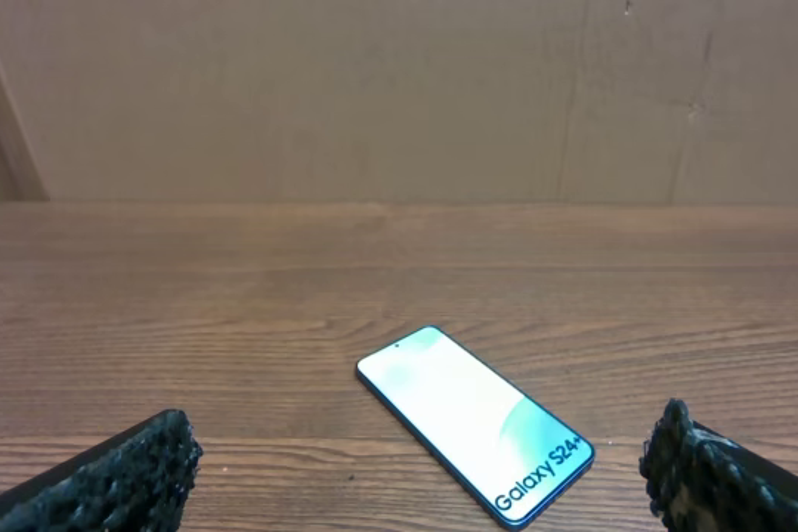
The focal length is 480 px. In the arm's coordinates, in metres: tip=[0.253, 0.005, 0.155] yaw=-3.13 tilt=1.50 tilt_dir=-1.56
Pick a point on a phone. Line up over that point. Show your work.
Phone: at (475, 421)
Where the gripper would land: below the image
Gap right in the image ≈ 0.031 m
Gap up in the image ≈ 0.145 m
Image right, in the arm's axes = (cos(yaw), sin(yaw)) = (cos(-3.13), sin(-3.13)) = (-1.000, -0.012)
Image up, in the arm's axes = (-sin(yaw), cos(yaw)) = (0.012, -1.000)
Move = gap right × image right + gap up × image up = 0.031 × (-1.000, -0.012) + 0.145 × (0.012, -1.000) = (-0.029, -0.145) m
Target = tip + move = (0.253, 0.005) + (-0.029, -0.145) = (0.224, -0.140) m
Length of the move = √((-0.029)² + (-0.145)²) = 0.148 m
Lined up already (within 0.02 m)? 0.148 ≥ 0.02, so no
